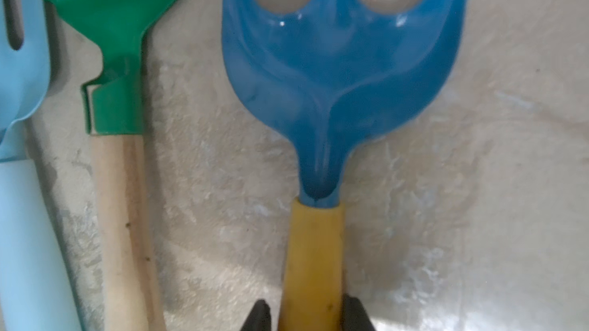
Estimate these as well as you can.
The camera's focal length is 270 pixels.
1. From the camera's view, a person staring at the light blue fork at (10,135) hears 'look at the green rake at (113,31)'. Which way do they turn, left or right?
right
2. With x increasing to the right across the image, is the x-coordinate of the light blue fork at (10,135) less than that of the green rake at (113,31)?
yes
